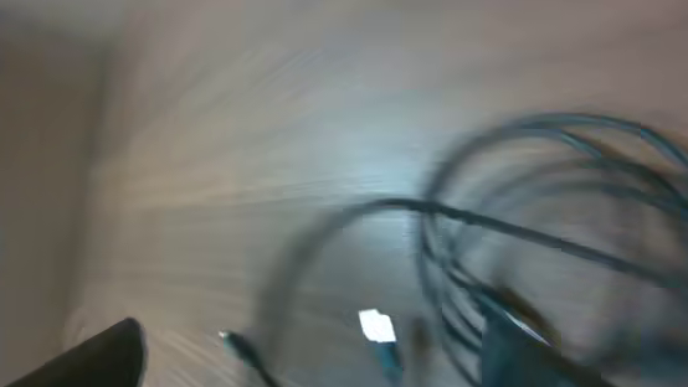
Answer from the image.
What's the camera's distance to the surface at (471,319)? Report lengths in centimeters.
18.7 cm from the camera.

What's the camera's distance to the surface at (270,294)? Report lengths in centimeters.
29.7 cm from the camera.

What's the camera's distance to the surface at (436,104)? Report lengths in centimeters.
21.6 cm from the camera.

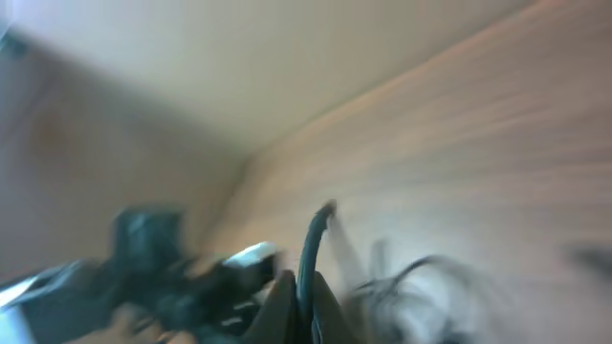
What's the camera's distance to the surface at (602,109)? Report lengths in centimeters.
24.5 cm from the camera.

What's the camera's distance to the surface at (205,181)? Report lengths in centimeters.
104.3 cm from the camera.

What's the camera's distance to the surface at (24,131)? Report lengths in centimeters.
85.4 cm from the camera.

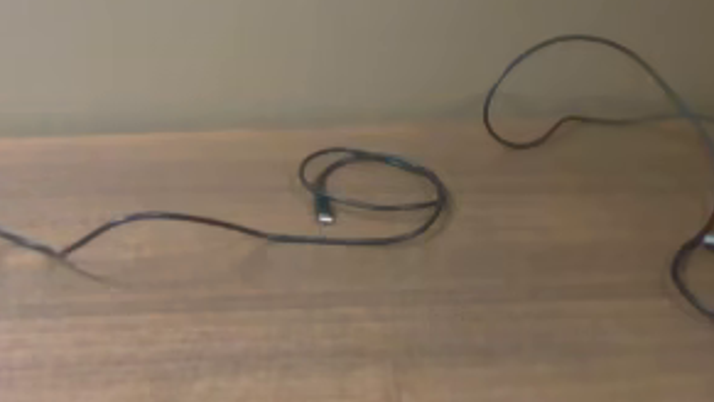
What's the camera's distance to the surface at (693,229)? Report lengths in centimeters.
49.6 cm from the camera.

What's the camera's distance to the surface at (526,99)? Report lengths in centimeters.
65.6 cm from the camera.

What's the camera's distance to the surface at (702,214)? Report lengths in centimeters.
51.1 cm from the camera.

